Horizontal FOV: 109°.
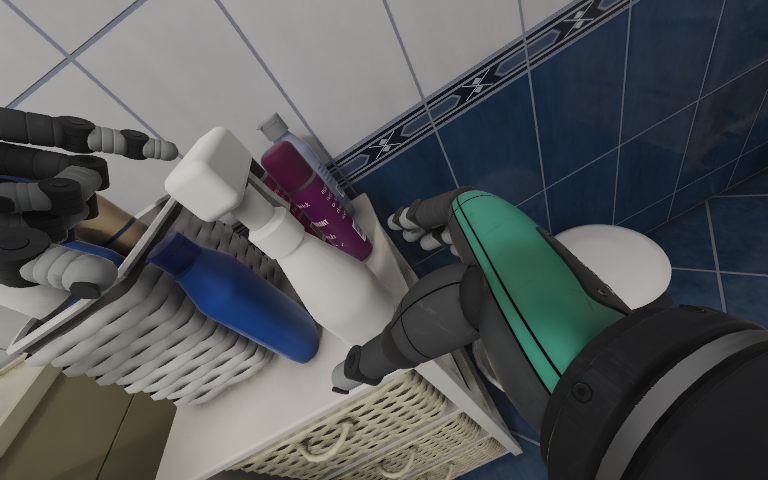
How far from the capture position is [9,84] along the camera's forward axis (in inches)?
14.16

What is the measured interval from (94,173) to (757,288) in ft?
4.207

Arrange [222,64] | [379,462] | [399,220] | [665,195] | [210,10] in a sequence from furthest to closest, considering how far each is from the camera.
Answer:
[665,195], [379,462], [222,64], [210,10], [399,220]

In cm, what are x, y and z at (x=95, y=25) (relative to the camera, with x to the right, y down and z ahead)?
(-36.2, -26.9, 34.8)

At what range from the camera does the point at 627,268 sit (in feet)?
1.873

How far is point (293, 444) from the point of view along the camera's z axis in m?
0.358

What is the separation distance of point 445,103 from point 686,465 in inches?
21.97

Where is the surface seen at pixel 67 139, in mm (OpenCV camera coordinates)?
(-181, -57, 158)

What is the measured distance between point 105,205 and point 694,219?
1424 millimetres

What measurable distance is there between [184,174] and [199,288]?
0.158m

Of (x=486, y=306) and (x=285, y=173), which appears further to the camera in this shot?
(x=285, y=173)

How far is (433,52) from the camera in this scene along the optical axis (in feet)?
1.511

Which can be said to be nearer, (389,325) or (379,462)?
(389,325)

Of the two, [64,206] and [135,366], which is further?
[135,366]

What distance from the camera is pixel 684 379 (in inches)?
1.84

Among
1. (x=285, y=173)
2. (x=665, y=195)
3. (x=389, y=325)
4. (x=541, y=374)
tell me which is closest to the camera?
(x=541, y=374)

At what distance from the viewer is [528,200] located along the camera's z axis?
0.712 m

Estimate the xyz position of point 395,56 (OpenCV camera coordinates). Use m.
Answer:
(0.019, -0.298, 0.450)

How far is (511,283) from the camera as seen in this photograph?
3.24 inches

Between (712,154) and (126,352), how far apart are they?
1.347 meters

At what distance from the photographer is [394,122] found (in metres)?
0.512

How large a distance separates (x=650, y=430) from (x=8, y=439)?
0.818 m

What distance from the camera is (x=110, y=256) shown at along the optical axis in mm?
265
